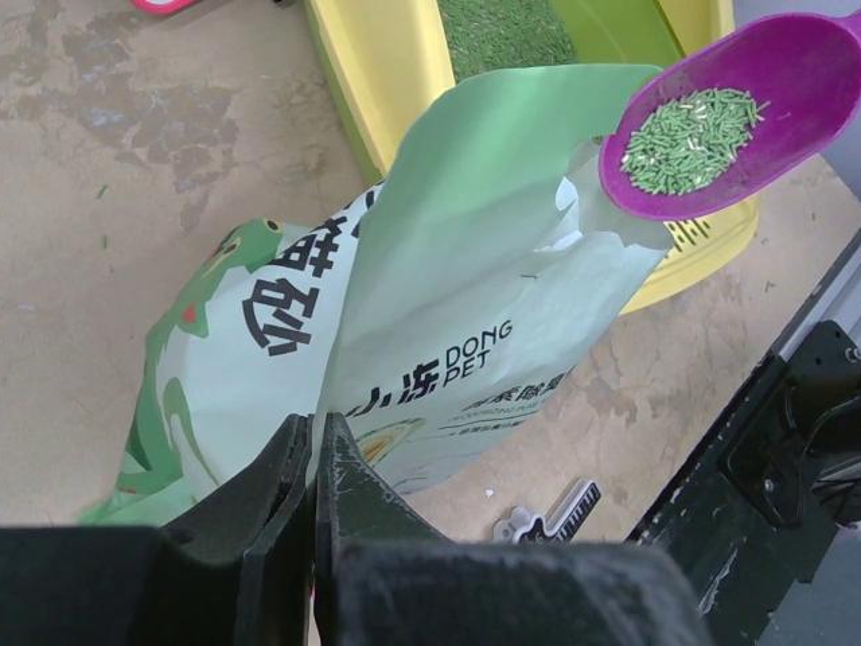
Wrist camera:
axial distance tip to the scoop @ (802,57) = 6.2 in
the litter bag @ (409,316) offset left or right of the fingertips = right 0.9 in
the litter bag @ (409,316) forward offset from the fingertips along the gripper's pointing direction = 0.7 in
the scoop sideways correction = right 7.6 in
